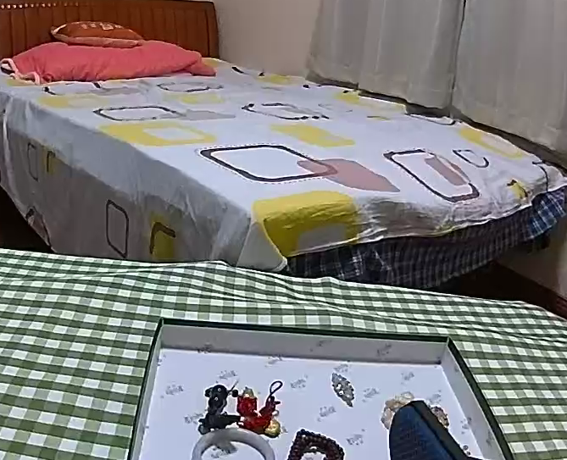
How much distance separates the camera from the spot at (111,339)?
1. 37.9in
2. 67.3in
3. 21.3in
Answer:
3
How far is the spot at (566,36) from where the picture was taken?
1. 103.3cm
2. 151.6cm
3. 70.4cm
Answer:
2
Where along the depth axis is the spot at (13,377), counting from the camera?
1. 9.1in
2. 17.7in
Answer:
2
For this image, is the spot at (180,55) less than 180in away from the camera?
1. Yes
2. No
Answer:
1
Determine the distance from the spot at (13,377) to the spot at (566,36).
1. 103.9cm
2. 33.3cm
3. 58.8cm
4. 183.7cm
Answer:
4
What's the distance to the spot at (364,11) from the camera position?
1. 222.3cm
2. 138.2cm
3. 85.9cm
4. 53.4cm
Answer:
1
